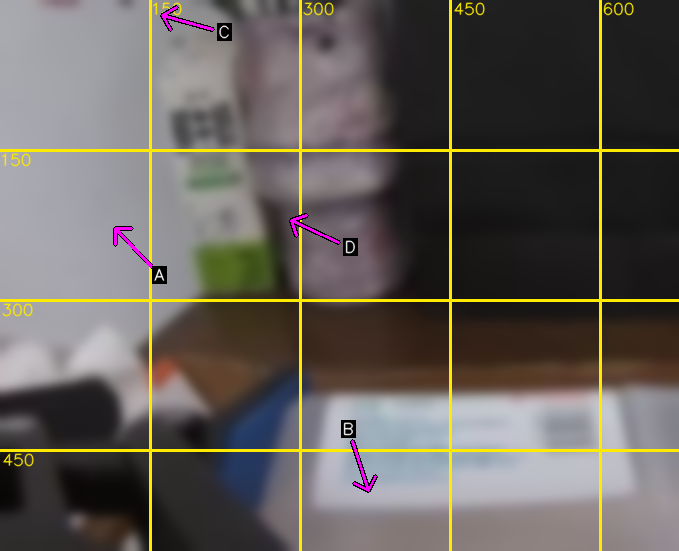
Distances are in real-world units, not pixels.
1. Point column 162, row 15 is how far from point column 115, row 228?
Approx. 26.4 centimeters
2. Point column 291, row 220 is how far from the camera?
Approx. 59.6 centimeters
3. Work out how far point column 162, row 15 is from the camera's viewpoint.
Approx. 69.3 centimeters
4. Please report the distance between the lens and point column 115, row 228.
Approx. 83.9 centimeters
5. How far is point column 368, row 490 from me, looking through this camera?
Approx. 10.9 centimeters
